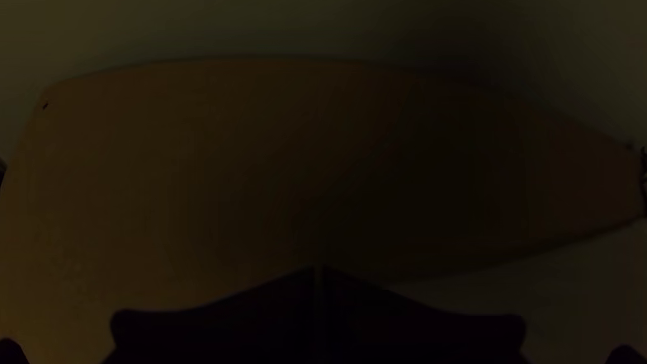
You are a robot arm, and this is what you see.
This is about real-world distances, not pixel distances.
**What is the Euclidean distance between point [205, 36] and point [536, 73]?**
approx. 28.1 cm

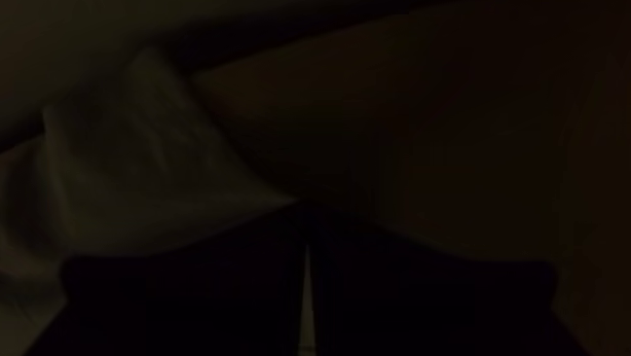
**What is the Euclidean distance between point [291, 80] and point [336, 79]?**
approx. 2.0 cm

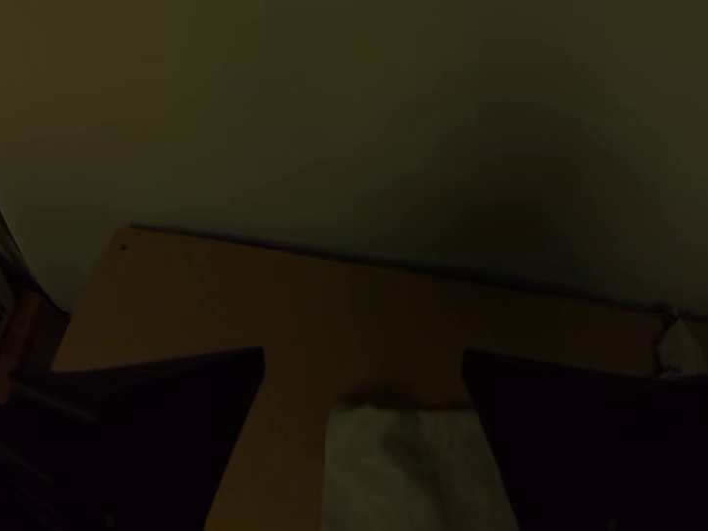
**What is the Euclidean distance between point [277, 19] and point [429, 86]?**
approx. 11.1 cm

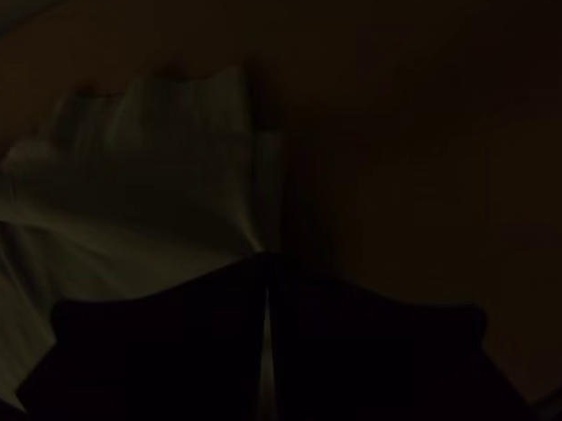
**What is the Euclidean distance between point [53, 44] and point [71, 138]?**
approx. 13.4 cm

